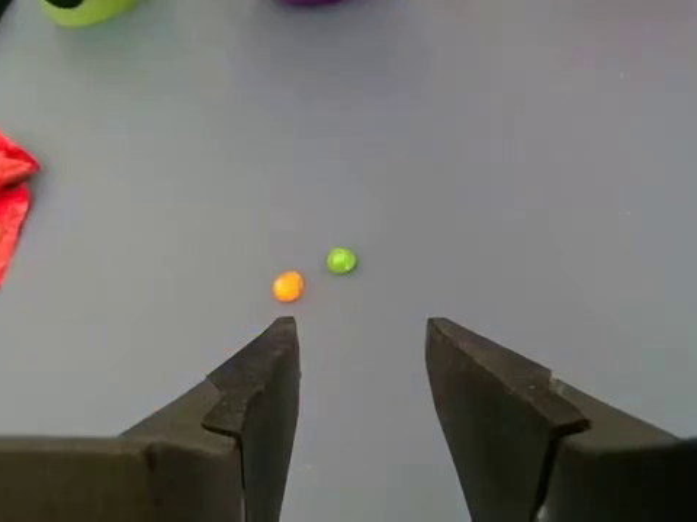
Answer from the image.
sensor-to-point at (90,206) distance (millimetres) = 303
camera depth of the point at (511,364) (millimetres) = 81
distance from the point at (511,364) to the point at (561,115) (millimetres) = 250
